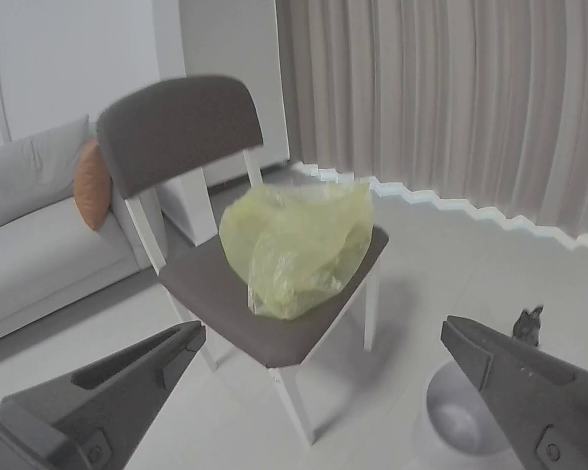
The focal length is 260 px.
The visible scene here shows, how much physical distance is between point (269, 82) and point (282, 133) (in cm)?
47.1

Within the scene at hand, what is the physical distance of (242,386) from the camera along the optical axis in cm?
72.7

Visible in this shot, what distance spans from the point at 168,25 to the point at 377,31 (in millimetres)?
1216

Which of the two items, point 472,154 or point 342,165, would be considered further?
point 342,165

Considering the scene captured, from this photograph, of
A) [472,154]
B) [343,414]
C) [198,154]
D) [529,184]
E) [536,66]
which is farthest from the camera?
[472,154]

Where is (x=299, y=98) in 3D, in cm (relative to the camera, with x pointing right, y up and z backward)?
(3.6, 113.6, -197.8)

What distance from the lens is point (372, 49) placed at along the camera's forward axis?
1.370 m

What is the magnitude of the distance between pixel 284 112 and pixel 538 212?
6.764ft

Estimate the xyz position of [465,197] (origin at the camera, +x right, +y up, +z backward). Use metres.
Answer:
(1.061, 0.206, -1.400)

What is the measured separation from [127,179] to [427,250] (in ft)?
3.872

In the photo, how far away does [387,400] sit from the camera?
627 millimetres

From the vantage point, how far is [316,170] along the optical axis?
2.241 metres

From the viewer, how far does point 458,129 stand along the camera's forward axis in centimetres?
121.2

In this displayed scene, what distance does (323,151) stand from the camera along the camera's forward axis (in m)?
2.056

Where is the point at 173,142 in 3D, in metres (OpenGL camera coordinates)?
(-0.251, 0.183, -0.491)

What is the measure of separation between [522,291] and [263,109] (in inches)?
83.11

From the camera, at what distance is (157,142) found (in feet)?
1.531

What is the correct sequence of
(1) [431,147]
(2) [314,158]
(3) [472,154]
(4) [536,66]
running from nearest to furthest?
1. (4) [536,66]
2. (3) [472,154]
3. (1) [431,147]
4. (2) [314,158]

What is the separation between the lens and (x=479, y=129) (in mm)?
1141

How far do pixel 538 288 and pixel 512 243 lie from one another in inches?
13.14

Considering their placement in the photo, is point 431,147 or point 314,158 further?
point 314,158

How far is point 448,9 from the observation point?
886mm

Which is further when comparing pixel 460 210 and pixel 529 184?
pixel 460 210
